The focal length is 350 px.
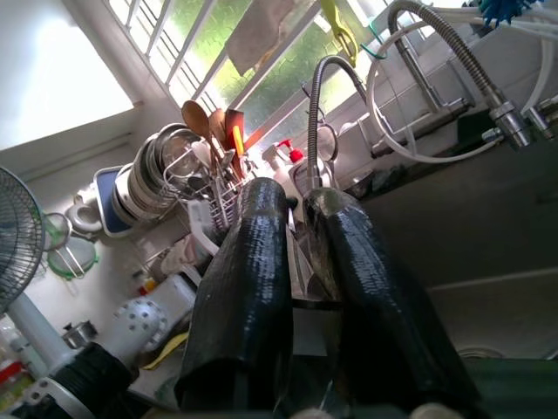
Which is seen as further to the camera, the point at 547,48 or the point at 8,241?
the point at 8,241

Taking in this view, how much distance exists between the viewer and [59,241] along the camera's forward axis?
1.031m

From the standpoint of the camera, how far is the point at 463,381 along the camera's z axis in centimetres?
6.0

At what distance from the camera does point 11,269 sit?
2.008 ft

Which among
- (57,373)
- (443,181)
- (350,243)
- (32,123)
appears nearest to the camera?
(350,243)

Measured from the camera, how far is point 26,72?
3.271 feet

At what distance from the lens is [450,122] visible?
49.8 centimetres

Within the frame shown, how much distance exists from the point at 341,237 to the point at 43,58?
4.196 ft

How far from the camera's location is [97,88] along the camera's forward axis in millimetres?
1077

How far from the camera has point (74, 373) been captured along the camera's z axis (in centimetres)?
32.1

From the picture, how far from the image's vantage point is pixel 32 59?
101.7 cm

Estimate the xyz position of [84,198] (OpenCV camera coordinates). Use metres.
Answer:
(-0.618, -0.023, 1.097)

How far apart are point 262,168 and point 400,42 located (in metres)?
0.405

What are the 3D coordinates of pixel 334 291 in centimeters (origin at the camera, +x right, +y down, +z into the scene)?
(1.0, 1.6, 6.7)

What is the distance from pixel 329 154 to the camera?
65.8 centimetres

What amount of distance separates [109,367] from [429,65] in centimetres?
61.1

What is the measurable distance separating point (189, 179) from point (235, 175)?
12.0 centimetres

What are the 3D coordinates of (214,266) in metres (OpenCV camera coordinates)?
(-0.012, 0.011, 0.064)

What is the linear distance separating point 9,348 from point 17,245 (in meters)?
0.487

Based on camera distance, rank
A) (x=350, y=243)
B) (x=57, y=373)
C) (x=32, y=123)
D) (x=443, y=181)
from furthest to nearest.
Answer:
(x=32, y=123) → (x=443, y=181) → (x=57, y=373) → (x=350, y=243)

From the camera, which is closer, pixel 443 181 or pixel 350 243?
pixel 350 243

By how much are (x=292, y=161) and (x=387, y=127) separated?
0.718 ft

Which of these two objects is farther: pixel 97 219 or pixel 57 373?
pixel 97 219
